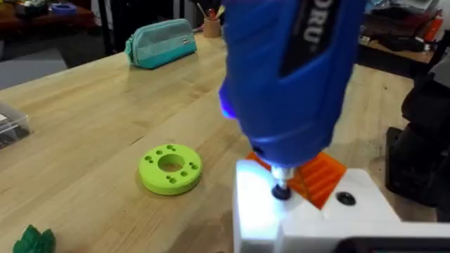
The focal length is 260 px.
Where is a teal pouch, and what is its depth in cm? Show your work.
Position in the image: (162, 42)
Edge pixels: (152, 24), (167, 63)
Apparent size = sqrt((167 - 152)**2 + (63 - 24)**2) = 42 px
True size ~ 9.8 cm
Depth = focal length * true size / apparent size = 260 * 9.8 / 42 = 60.7 cm
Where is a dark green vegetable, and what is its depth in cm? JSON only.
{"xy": [31, 241], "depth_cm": 25.5}
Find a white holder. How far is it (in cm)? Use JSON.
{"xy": [369, 206], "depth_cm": 8.6}
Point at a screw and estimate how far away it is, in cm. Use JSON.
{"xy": [282, 191], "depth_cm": 9.6}
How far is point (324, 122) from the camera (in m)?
0.086
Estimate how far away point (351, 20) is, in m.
0.070
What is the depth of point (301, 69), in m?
0.073
